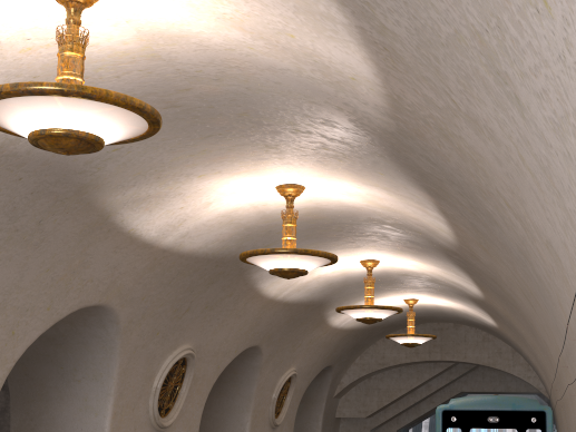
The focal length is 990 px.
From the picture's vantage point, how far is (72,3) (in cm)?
558

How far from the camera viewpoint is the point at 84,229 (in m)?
9.43

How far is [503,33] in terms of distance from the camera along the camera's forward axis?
2.78m

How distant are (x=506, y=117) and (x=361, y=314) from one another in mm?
10924

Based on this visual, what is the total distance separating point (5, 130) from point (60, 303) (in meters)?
4.66

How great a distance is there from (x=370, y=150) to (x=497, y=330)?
13454mm

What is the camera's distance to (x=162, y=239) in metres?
10.7

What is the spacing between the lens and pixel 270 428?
19102 millimetres

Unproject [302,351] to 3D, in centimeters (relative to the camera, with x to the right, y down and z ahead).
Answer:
(29, 266, 1935)

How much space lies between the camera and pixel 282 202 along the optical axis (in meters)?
10.9

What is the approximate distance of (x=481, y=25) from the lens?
2.96 metres

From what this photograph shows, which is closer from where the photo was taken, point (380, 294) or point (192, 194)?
point (192, 194)

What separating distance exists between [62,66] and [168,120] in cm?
248

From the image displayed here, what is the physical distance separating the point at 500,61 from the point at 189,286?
9710 millimetres

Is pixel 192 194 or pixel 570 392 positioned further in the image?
pixel 192 194

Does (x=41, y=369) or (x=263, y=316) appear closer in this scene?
(x=41, y=369)

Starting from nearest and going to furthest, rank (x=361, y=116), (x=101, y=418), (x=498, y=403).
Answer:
(x=361, y=116)
(x=101, y=418)
(x=498, y=403)

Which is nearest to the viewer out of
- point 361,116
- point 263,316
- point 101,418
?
point 361,116

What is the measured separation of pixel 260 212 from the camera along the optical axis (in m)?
11.2

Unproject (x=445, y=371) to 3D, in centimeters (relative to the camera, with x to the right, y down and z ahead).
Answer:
(402, 397, 2491)

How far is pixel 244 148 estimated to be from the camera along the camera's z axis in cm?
882

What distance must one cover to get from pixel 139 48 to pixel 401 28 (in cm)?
278

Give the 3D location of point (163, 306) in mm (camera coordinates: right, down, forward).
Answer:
(-1538, 1127, 12298)
